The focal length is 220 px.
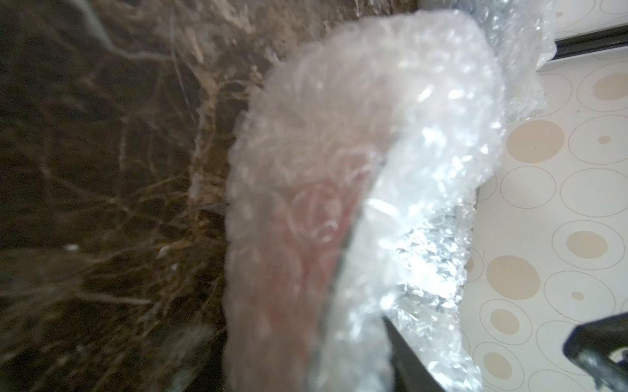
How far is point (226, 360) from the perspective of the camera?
0.067 metres

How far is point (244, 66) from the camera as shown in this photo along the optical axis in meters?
0.082

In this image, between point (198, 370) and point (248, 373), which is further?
point (198, 370)

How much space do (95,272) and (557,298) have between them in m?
0.827

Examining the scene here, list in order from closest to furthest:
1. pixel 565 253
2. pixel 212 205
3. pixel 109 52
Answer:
pixel 109 52 → pixel 212 205 → pixel 565 253

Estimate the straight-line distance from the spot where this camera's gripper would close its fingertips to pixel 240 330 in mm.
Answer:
37

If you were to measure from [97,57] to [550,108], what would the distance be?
85.1 centimetres

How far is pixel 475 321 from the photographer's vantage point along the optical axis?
622mm

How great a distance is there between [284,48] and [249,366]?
4.26 inches

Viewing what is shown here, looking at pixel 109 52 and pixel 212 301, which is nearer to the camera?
pixel 109 52

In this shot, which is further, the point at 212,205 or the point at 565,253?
the point at 565,253

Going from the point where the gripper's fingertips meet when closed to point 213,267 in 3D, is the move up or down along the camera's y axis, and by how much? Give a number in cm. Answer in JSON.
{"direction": "up", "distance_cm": 2.5}

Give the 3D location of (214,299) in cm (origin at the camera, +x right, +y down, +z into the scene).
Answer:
(-3.7, 3.7, 8.4)

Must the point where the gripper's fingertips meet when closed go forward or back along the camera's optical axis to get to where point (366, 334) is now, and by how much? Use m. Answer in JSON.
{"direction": "back", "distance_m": 0.036}

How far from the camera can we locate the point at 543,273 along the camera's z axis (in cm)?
54.4

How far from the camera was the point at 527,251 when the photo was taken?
56.5 cm

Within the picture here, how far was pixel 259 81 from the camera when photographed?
0.286ft

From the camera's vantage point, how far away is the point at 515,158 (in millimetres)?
594

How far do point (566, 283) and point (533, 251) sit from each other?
0.083m

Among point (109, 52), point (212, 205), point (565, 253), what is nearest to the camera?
point (109, 52)

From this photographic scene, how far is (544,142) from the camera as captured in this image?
56.1cm

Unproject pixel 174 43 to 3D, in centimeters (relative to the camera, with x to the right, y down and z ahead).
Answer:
(-4.1, -4.3, 6.6)

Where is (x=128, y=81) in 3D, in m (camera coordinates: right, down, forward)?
(-0.049, -0.029, 0.059)

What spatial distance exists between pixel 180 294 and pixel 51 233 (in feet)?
0.120

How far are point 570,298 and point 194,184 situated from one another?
0.813 m

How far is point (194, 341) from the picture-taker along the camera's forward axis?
8.0 centimetres

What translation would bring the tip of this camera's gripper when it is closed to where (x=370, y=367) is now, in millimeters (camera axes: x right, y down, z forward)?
(16, -8, -37)
